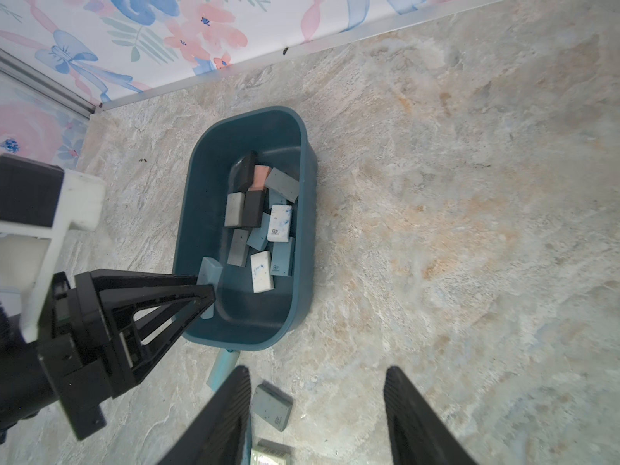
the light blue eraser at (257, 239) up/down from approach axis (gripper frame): down 0.067 m
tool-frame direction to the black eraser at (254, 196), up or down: down
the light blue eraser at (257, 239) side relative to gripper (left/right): left
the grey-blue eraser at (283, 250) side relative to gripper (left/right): left
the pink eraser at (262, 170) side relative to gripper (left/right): left
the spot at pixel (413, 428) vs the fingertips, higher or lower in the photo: lower
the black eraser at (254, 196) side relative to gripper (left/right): left
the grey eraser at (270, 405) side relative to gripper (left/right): left
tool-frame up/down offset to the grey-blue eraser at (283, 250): down 0.071 m
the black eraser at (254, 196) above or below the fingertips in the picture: above
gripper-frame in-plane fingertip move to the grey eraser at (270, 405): left 0.054 m / down 0.194 m
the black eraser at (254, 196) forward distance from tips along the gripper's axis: 0.256 m
